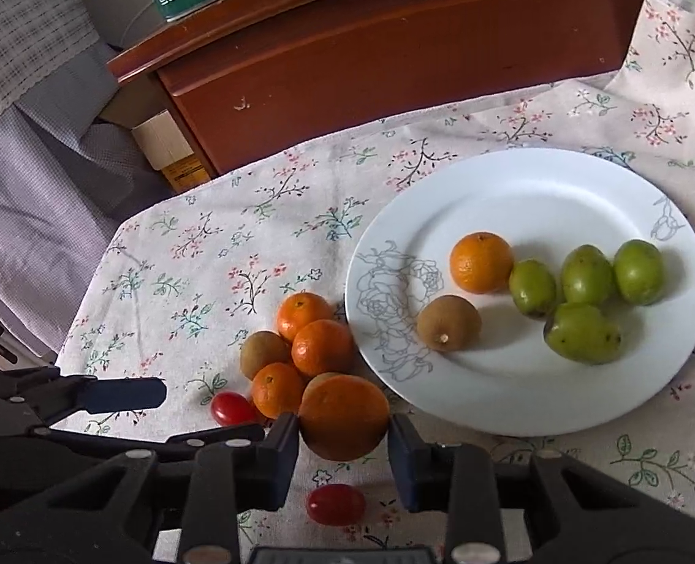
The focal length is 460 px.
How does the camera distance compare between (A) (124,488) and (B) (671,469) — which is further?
(B) (671,469)

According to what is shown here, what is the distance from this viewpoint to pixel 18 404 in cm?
16.6

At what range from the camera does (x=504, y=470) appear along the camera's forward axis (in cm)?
8.6

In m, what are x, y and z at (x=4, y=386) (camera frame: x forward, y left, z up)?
(0.180, 0.174, -0.050)

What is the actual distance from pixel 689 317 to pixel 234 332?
0.268 metres

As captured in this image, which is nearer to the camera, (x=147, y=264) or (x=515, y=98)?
(x=515, y=98)

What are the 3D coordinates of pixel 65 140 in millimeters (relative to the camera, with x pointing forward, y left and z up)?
(485, 358, 188)

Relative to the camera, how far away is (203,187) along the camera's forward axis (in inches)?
17.43

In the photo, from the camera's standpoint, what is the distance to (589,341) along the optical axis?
17.8 cm

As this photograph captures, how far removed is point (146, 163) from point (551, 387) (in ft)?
1.907

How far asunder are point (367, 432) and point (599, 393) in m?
0.109

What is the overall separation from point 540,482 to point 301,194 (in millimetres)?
327

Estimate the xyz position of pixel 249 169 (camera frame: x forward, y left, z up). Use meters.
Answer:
(0.422, 0.093, 0.108)

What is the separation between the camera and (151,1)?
25.68 inches

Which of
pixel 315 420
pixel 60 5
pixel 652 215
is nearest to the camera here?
pixel 315 420

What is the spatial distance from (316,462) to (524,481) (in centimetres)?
14.6

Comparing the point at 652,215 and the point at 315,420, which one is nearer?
the point at 315,420

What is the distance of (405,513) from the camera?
0.179 meters

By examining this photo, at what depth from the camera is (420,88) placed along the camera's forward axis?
362 mm

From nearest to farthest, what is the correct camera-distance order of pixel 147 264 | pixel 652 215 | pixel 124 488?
1. pixel 124 488
2. pixel 652 215
3. pixel 147 264

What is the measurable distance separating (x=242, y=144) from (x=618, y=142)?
0.326 meters

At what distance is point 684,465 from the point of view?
144 mm

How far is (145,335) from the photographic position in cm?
32.8
